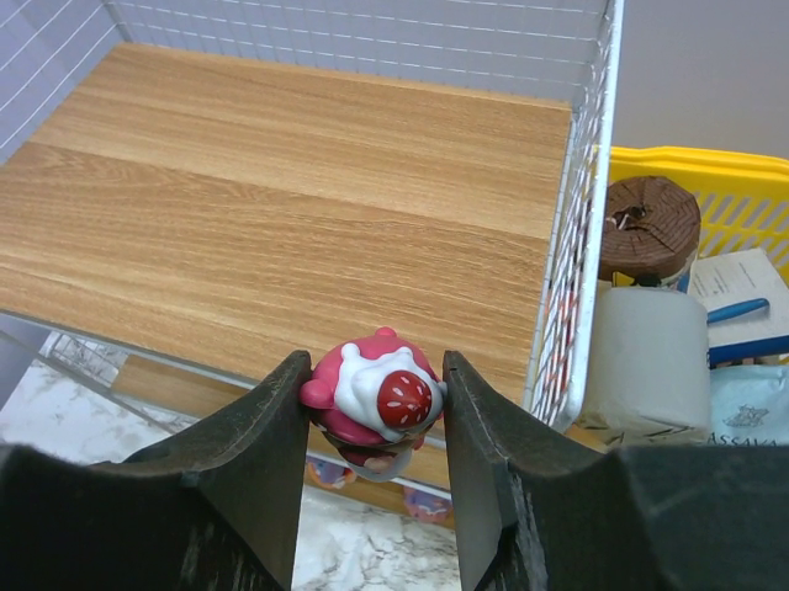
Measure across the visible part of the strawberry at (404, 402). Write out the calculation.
Physical size ≈ 1.3 cm
Opposite edges: (404, 371), (404, 429)
Apparent size = 429 - 371 = 58 px
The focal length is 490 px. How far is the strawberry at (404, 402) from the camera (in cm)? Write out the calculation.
Distance = focal length · physical size / apparent size = 490 · 1.3 / 58 = 11.0 cm
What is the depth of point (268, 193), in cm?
23.7
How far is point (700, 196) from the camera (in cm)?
47.4
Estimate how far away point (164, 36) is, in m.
0.30
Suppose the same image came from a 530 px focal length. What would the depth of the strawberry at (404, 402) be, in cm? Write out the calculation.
Distance = focal length · physical size / apparent size = 530 · 1.3 / 58 = 11.9 cm
